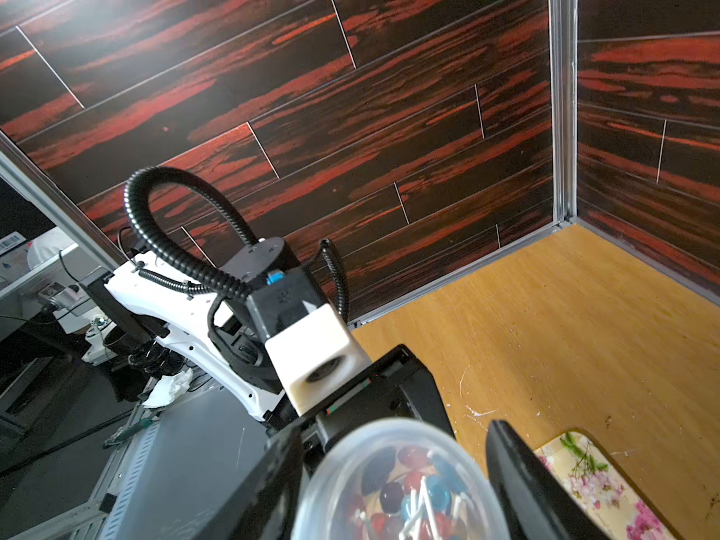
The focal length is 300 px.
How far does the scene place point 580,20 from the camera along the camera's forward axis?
21.03 inches

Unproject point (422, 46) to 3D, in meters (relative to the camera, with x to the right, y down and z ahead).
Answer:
(0.122, -0.399, 0.565)

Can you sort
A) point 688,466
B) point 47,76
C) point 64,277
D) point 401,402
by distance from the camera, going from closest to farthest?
1. point 401,402
2. point 688,466
3. point 47,76
4. point 64,277

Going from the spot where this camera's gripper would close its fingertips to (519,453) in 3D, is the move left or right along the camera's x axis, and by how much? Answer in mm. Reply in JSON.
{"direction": "right", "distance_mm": 32}

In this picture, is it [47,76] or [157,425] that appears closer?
[47,76]

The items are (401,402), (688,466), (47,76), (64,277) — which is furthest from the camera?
(64,277)

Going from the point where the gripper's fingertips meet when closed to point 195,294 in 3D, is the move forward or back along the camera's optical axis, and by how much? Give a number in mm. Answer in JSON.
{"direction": "forward", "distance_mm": 304}

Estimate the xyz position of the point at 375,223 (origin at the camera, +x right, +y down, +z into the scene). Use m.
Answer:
(0.043, -0.106, 0.738)

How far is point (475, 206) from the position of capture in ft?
2.464

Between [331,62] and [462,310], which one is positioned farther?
[462,310]

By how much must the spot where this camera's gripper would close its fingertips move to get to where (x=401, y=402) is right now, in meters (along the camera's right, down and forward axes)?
(0.016, 0.024, 0.085)

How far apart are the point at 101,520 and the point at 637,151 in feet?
4.181

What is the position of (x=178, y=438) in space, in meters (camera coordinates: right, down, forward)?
(-0.426, 0.374, 0.766)

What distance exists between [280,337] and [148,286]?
0.331m

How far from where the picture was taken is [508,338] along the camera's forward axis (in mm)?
579

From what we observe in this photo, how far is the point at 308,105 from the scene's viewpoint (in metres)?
0.592

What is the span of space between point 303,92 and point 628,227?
72.9 cm

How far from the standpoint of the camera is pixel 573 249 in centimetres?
67.0

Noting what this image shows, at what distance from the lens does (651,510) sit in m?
0.333

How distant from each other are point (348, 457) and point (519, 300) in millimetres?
646

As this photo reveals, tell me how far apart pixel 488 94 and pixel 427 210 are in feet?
0.867

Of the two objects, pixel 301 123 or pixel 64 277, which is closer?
pixel 301 123

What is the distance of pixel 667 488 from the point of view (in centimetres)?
33.8

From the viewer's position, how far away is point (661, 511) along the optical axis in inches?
12.94

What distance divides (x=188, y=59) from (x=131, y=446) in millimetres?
844

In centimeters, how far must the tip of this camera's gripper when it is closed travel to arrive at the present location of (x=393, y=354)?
10.8

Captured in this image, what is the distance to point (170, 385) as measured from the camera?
0.877 m
